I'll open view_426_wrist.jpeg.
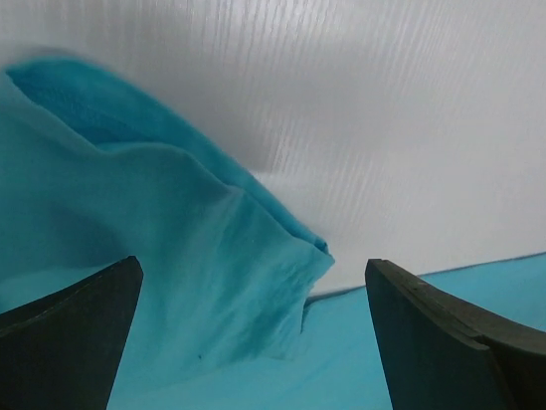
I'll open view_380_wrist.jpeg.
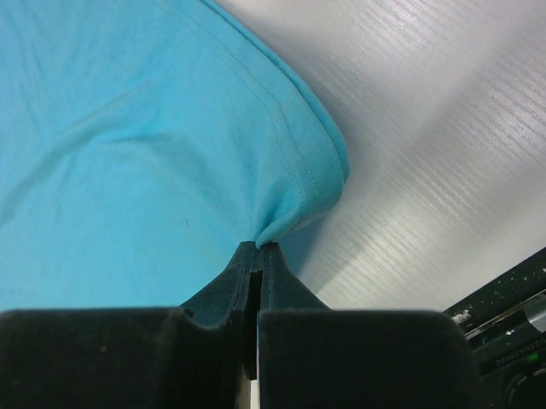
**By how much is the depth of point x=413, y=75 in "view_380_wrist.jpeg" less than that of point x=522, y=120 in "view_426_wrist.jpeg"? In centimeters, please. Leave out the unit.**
6.3

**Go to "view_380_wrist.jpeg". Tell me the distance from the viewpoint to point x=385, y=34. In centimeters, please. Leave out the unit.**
16.5

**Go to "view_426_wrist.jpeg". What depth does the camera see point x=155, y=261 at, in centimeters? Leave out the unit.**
16.3

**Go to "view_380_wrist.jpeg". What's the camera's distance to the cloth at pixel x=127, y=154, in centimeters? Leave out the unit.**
25.1

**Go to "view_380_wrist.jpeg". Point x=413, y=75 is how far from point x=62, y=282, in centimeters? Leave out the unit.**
37.2

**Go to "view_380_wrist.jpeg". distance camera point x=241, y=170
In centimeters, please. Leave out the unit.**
21.6

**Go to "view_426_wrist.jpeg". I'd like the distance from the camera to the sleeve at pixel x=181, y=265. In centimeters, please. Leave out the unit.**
16.8

